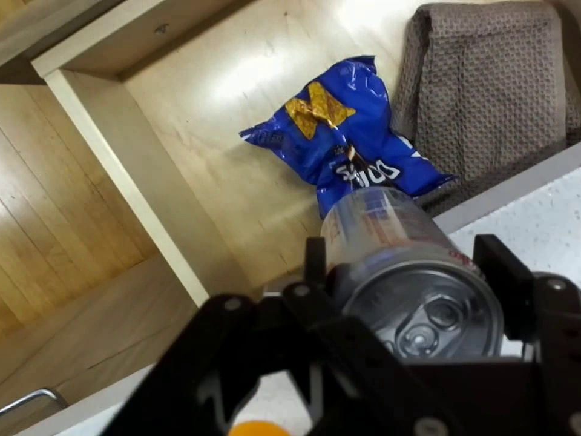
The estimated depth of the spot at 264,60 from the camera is 0.381 m.
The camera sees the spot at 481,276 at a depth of 0.135 m.
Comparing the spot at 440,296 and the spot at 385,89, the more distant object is the spot at 385,89.
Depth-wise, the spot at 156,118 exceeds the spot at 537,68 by 0.084 m.
